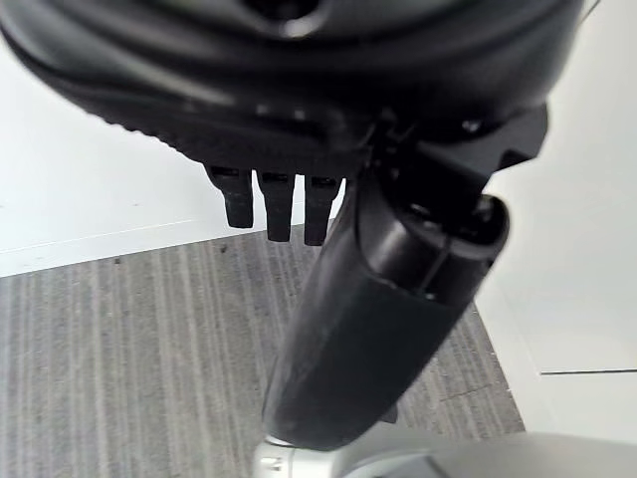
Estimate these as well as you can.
How much more remote from the camera is point <210, 287> than point <616, 338>, in centimetres? Answer in JSON. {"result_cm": 26.7}
Estimate the distance between the camera and point <43, 300>. Report lengths in centimetres. Answer in JSON. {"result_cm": 62.7}
How far into the scene is point <173, 226>, counting from the camera, in centimetres? Answer in JSON. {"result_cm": 61.2}
Estimate the true distance between point <109, 410> and point <247, 209>. Report lengths in centimetres. Answer in JSON. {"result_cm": 66.6}
Of the two, point <247, 209> and point <109, 410>, which one is farther back? Answer in JSON. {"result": "point <109, 410>"}
I'm wondering how far point <616, 338> is from point <43, 300>. Report lengths in centimetres. Answer in JSON. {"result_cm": 100.2}
Camera-to-point <170, 448> range, in centimetres? Answer in JSON. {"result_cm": 55.7}
How far apart are point <173, 226> and point <170, 448> in real space, point to point, in centimetres? Answer in JSON. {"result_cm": 41.7}
